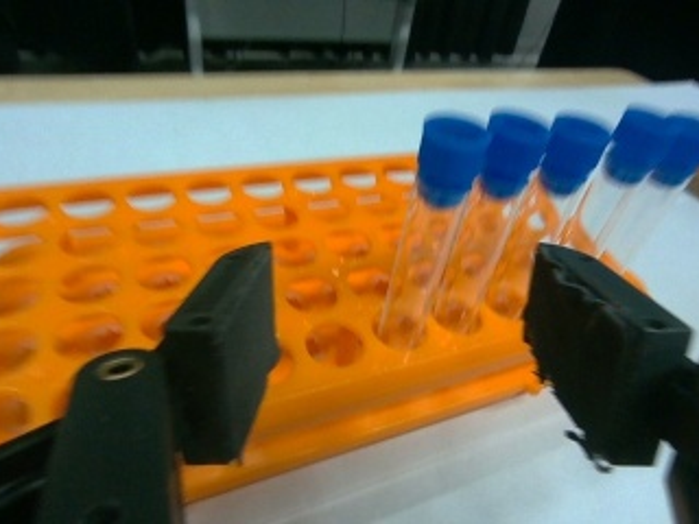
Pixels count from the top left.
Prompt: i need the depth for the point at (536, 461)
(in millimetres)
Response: about 178 mm

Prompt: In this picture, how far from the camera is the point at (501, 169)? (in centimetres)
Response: about 11.9 cm

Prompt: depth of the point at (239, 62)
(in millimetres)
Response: about 2036 mm

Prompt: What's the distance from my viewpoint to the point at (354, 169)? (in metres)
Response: about 0.229 m

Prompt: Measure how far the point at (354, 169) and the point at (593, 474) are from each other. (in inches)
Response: about 6.4 in

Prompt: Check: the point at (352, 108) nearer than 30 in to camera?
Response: yes

